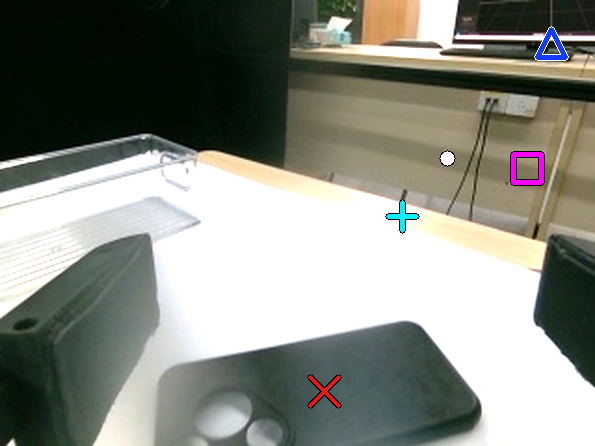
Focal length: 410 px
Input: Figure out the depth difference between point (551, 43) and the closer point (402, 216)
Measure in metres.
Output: 0.98 m
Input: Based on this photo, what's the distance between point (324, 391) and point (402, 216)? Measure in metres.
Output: 0.30 m
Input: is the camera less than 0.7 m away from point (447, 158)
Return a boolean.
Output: False
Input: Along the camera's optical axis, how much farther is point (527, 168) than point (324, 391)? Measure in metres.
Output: 1.11 m
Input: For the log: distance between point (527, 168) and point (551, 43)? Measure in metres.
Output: 0.52 m
